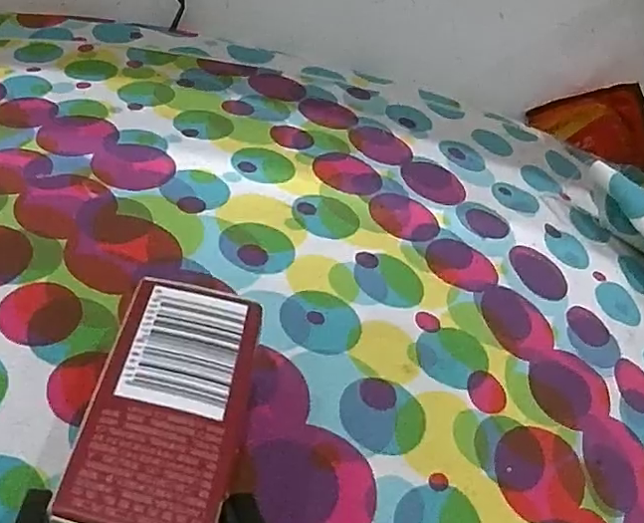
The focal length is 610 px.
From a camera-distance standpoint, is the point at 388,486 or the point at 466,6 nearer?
the point at 388,486

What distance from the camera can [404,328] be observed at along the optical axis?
0.19 metres

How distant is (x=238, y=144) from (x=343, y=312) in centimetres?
9.2

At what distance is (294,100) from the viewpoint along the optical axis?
283mm

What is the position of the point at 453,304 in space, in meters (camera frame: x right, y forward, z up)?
(0.045, 0.204, -0.013)

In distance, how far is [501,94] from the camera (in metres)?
0.34

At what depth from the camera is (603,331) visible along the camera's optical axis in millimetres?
220

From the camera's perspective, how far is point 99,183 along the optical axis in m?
0.20

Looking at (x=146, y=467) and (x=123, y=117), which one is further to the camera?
(x=123, y=117)

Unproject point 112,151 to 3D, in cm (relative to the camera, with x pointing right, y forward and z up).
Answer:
(-7.6, 21.7, 4.2)

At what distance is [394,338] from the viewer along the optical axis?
183 millimetres

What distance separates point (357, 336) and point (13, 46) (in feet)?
0.76

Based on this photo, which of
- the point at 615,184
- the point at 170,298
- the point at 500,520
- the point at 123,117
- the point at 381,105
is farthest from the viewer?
the point at 381,105

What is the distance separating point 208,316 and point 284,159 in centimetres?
12.8

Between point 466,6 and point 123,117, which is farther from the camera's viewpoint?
point 466,6

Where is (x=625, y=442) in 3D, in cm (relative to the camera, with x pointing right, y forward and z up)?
(10.5, 18.1, -5.4)

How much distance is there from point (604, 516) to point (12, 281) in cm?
18.7

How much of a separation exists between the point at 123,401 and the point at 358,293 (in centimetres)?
10.2

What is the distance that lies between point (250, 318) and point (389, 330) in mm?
68

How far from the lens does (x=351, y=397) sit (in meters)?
0.16

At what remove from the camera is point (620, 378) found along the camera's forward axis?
0.20 meters

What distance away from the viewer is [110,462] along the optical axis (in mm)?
96

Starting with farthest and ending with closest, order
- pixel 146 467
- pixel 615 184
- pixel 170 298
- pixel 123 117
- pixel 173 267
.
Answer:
pixel 615 184
pixel 123 117
pixel 173 267
pixel 170 298
pixel 146 467
